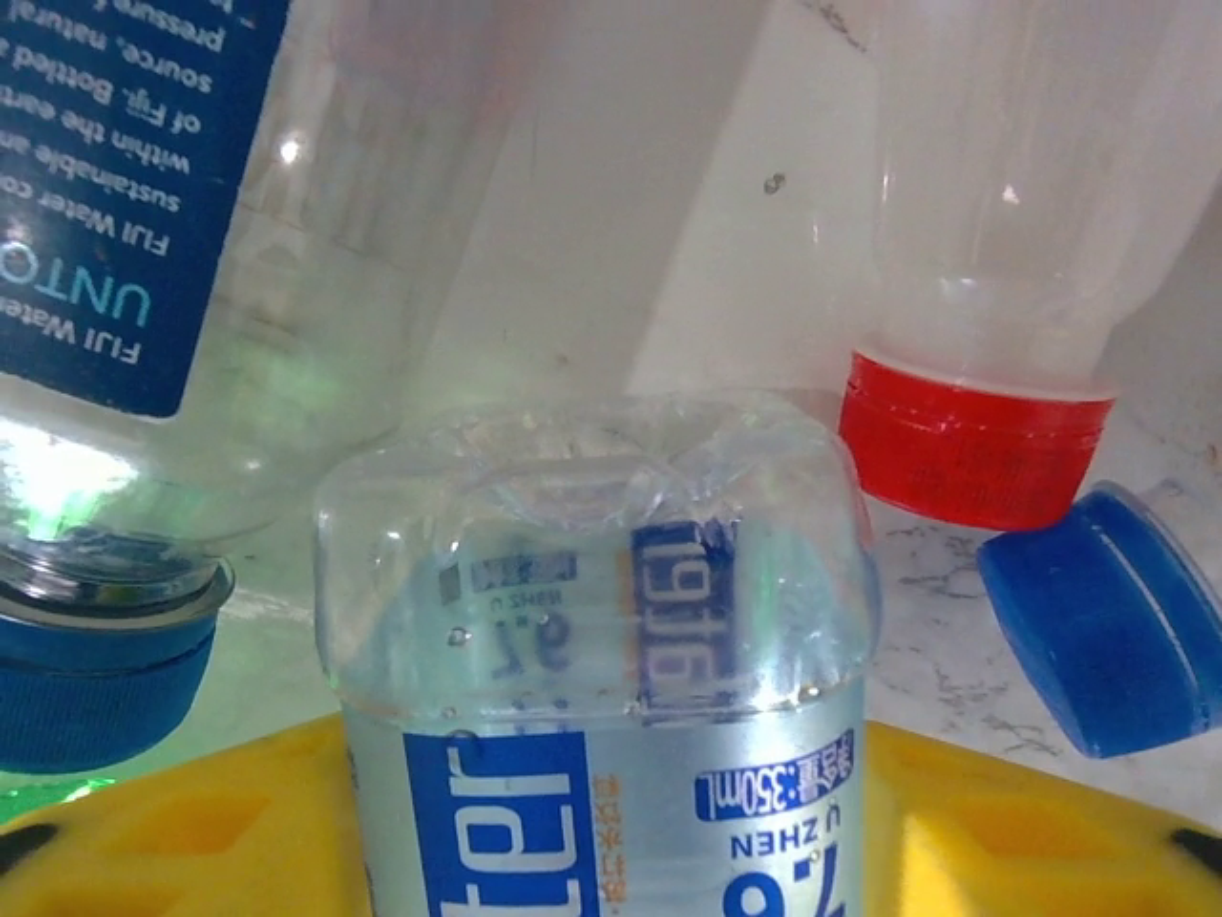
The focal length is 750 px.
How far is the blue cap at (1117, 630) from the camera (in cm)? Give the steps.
Actual size ≈ 2.8 cm
Edges: (1062, 521), (1172, 739)
Size in pixels = sqrt((1172 - 1062)^2 + (739 - 521)^2) = 244 px
Distance = focal length * actual size / size in pixels = 750 * 2.8 / 244 = 8.6 cm
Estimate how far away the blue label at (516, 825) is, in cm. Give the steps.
Actual size ≈ 1.6 cm
Edges: (417, 825), (592, 825)
Size in pixels = 592 - 417 = 175 px
Distance = focal length * actual size / size in pixels = 750 * 1.6 / 175 = 6.9 cm
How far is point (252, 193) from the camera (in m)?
0.06
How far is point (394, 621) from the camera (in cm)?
6.6
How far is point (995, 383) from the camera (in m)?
0.09
